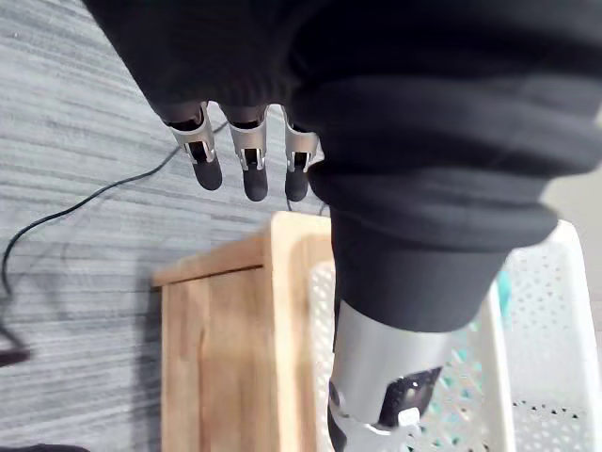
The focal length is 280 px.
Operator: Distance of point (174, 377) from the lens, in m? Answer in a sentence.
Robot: Relative to the camera, point (174, 377) sits at a depth of 0.435 m.
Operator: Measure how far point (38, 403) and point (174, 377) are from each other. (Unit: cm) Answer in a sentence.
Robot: Point (38, 403) and point (174, 377) are 20.7 cm apart.
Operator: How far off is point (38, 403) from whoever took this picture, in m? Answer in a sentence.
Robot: The distance between the lens and point (38, 403) is 0.422 m.
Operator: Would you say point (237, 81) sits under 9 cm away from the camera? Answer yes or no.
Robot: Yes
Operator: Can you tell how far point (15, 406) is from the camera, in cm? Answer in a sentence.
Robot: From where the picture was taken, point (15, 406) is about 40.5 cm away.
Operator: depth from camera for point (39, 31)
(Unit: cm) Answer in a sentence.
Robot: The z-distance from the camera to point (39, 31) is 50.8 cm.
